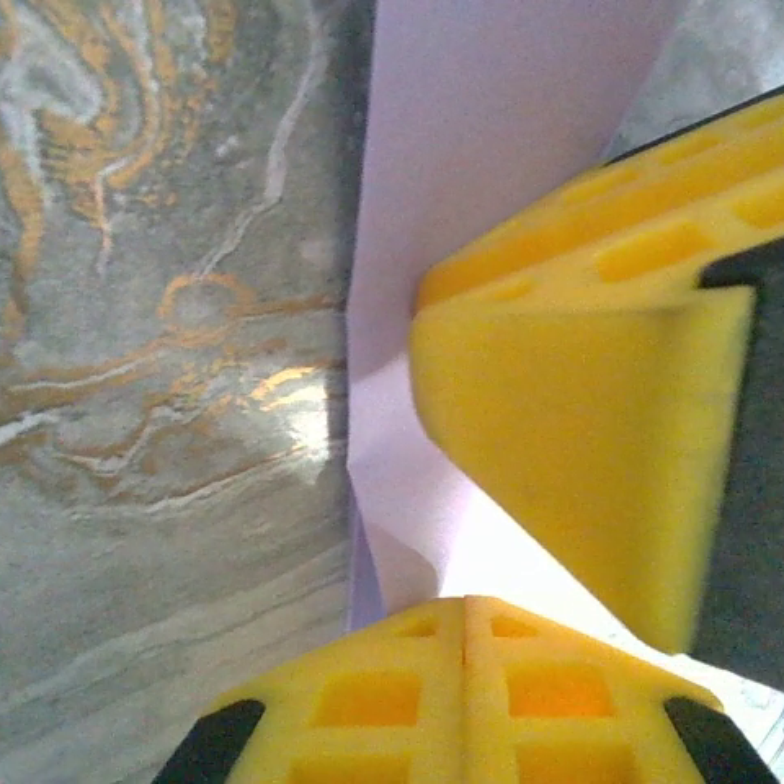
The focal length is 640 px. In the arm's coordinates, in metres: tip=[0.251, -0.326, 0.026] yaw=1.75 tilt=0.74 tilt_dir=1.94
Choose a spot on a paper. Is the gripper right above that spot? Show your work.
Paper: pixel (498, 97)
Where the gripper would land: (416, 602)
Offset right in the image ~ 0.012 m
Offset up in the image ~ 0.072 m
Image right, in the arm's axes = (cos(yaw), sin(yaw)) = (cos(1.75), sin(1.75)) = (-0.178, 0.984)
Image up, in the arm's axes = (-sin(yaw), cos(yaw)) = (-0.984, -0.178)
Move = offset right * image right + offset up * image up = 0.012 * (-0.178, 0.984) + 0.072 * (-0.984, -0.178) = (-0.073, -0.001) m
New position = tip + move = (0.251, -0.326) + (-0.073, -0.001) = (0.178, -0.327) m
Distance to move = sqrt((-0.073)**2 + (-0.001)**2) = 0.073 m
Lined up (within 0.02 m)? 0.073 >= 0.02, so no
